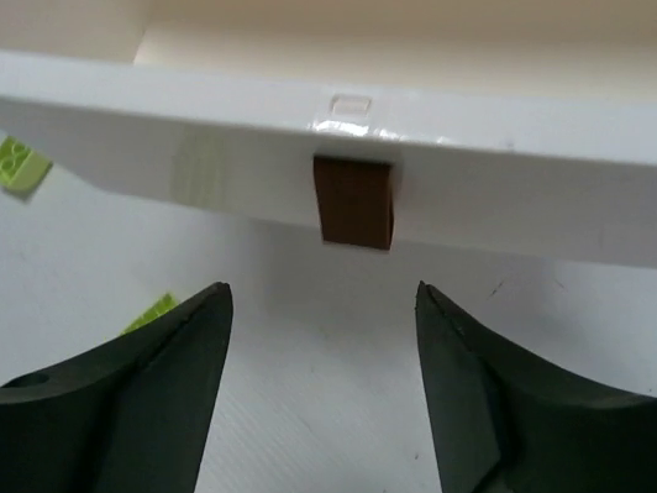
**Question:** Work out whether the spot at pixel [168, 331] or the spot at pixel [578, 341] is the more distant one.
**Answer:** The spot at pixel [578, 341].

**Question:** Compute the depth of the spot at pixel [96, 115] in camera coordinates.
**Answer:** Around 5.0 in.

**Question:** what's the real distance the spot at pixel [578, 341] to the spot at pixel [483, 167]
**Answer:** Around 9.0 in.

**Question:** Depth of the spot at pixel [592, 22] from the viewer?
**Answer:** Around 6.7 in.

